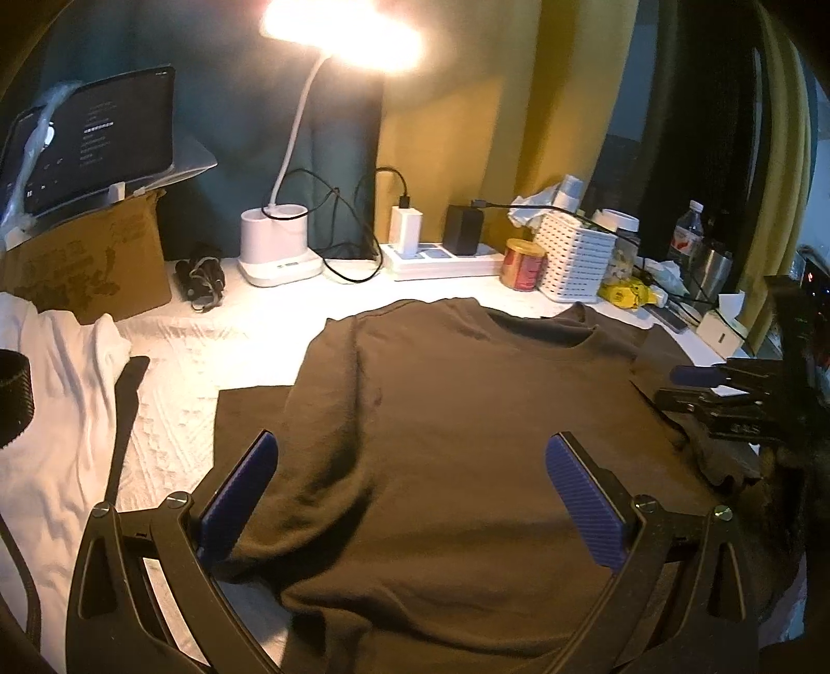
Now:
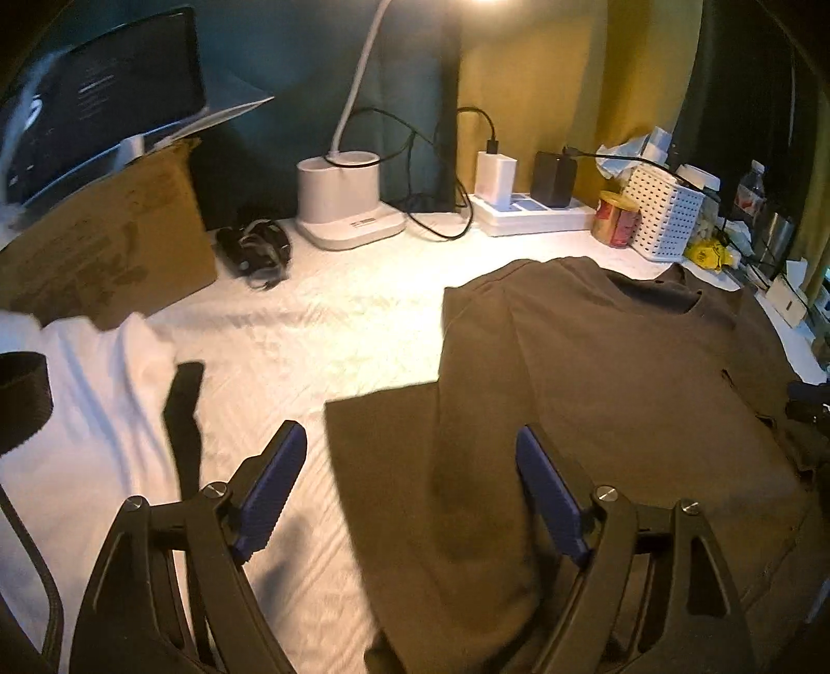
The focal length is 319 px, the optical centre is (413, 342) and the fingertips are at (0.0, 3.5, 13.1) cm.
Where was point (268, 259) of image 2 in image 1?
[209, 289]
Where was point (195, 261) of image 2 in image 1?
[155, 285]
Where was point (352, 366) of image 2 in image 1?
[247, 370]
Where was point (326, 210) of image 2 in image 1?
[259, 253]
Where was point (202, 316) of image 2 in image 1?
[153, 325]
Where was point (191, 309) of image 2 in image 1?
[146, 319]
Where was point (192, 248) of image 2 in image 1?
[153, 275]
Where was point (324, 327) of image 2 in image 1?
[235, 342]
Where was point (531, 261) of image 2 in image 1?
[415, 301]
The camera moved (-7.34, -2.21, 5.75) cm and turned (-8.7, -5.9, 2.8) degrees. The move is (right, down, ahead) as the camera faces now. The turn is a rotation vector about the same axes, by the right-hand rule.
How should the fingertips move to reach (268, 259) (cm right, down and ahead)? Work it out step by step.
Same point in image 1: (209, 289)
Lens distortion: too large to triangulate
Depth ≈ 23.9 cm
Right of the camera ≈ -12.0 cm
Down from the camera ≈ -6.9 cm
Offset = (right, down, depth) - fingertips = (-12.0, -6.9, 23.9) - (0.0, 3.5, 13.1) = (-12.0, -10.4, 10.8) cm
Between the fingers? no
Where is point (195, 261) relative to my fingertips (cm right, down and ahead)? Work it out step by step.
Same point in image 1: (155, 285)
Lens distortion: too large to triangulate
Depth ≈ 21.5 cm
Right of the camera ≈ -18.2 cm
Down from the camera ≈ -6.8 cm
Offset = (right, down, depth) - fingertips = (-18.2, -6.8, 21.5) - (0.0, 3.5, 13.1) = (-18.2, -10.3, 8.4) cm
Between the fingers? no
